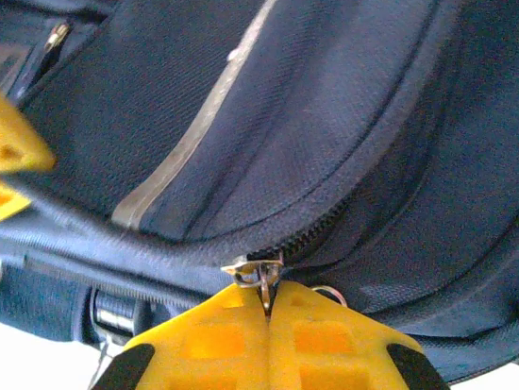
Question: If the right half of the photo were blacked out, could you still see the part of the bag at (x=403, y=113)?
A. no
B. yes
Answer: A. no

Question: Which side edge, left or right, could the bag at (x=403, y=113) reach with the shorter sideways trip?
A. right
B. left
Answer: A. right

